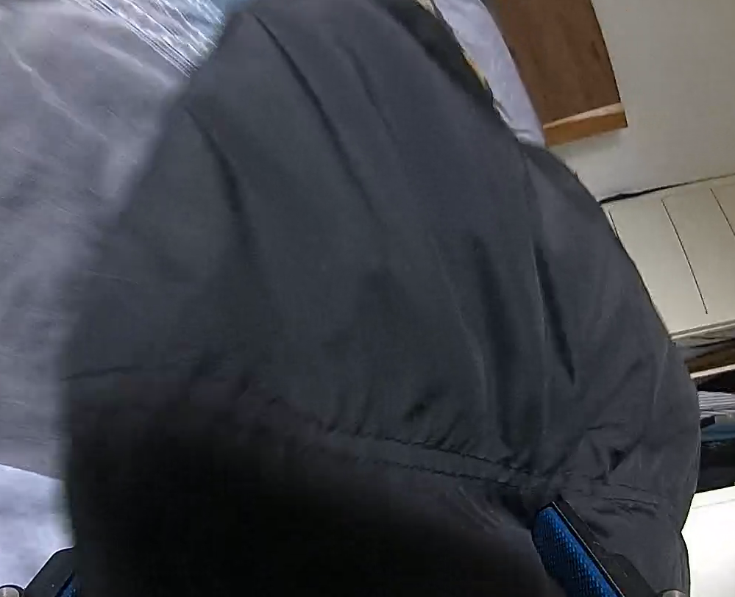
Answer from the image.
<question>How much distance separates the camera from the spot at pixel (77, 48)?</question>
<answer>0.107 metres</answer>
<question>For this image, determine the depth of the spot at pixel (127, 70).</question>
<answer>0.126 metres</answer>
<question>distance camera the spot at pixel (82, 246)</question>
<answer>0.103 metres</answer>
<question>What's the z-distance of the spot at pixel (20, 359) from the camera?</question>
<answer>0.081 metres</answer>
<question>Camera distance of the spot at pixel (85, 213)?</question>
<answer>0.105 metres</answer>
